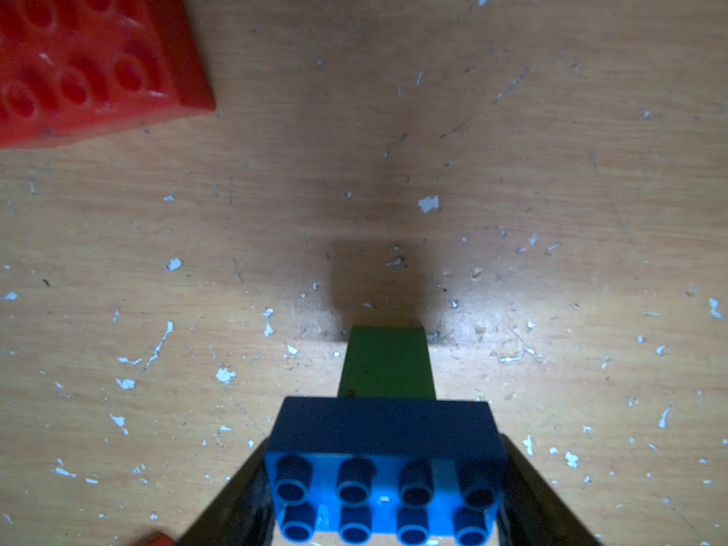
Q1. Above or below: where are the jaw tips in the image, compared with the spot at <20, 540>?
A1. above

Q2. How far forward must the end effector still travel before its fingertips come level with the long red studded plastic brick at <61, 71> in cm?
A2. 3.4 centimetres

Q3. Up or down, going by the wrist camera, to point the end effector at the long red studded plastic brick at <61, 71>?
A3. up

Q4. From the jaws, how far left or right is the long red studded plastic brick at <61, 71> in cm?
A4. left by 8.4 centimetres

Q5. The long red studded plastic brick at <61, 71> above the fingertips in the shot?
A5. yes

